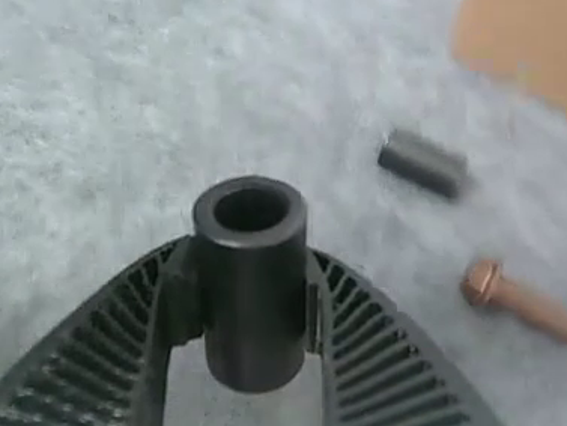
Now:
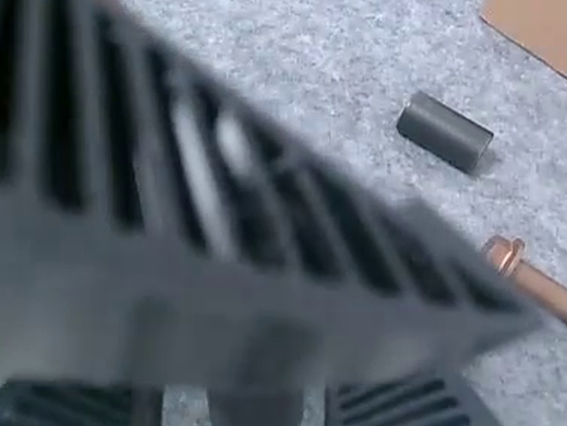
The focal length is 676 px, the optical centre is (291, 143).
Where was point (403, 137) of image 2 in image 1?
[385, 171]
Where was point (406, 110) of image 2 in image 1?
[386, 147]
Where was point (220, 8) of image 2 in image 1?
[205, 67]
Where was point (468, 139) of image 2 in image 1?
[447, 169]
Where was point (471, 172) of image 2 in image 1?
[452, 197]
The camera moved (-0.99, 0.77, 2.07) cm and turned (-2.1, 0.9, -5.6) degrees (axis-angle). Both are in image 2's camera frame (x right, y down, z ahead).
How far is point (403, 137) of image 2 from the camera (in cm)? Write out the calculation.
Same point in image 1: (385, 171)
Lens distortion: small
Corrected for the turn = (385, 171) rotated by (2.1, -0.9, 5.6) degrees = (372, 155)
Shift in x = 372 - 403 = -31 px
Pixels from centre = 372 - 291 = 81 px
Depth = (focal length · move right - pixels from centre · move ahead) / shift = (676 · (-0.99) - 81 · 2.07) / (-31) = (-669.24 - 167.67) / (-31) = -836.91 / (-31) = 27.0 cm
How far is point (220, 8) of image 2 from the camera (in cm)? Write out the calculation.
Same point in image 1: (205, 67)
Lens distortion: small
Corrected for the turn = (205, 67) rotated by (2.1, -0.9, 5.6) degrees = (203, 33)
Shift in y = 33 - 8 = 25 px
Pixels from centre = 33 - 143 = -110 px
Depth = (focal length · move down - pixels from centre · move ahead) / shift = (676 · 0.77 - (-110) · 2.07) / 25 = (520.52 - (-227.7)) / 25 = 748.22 / 25 = 29.9 cm
